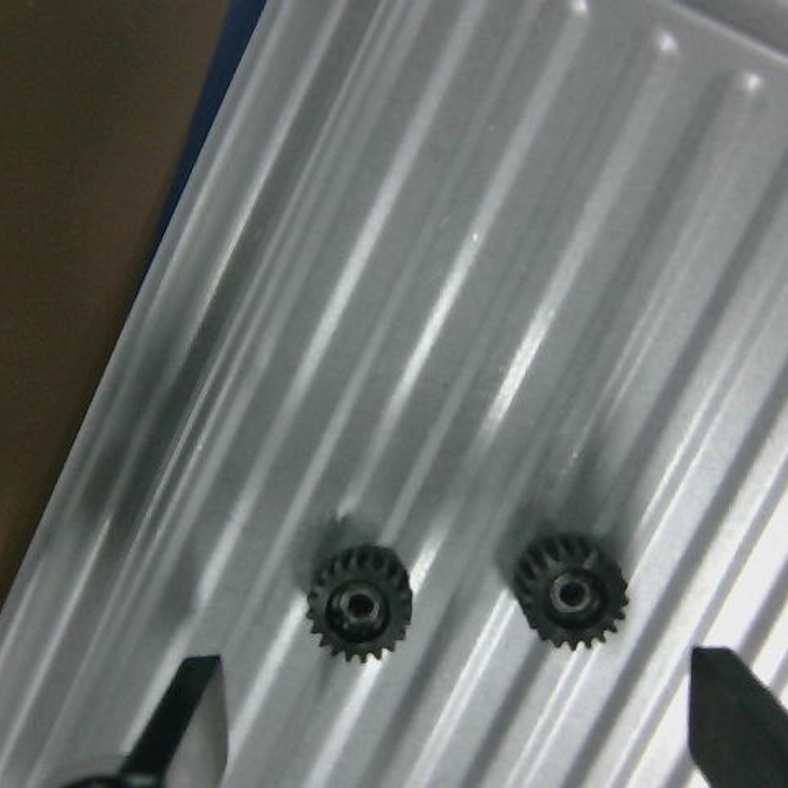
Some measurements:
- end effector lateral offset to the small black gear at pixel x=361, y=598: left 1.9 centimetres
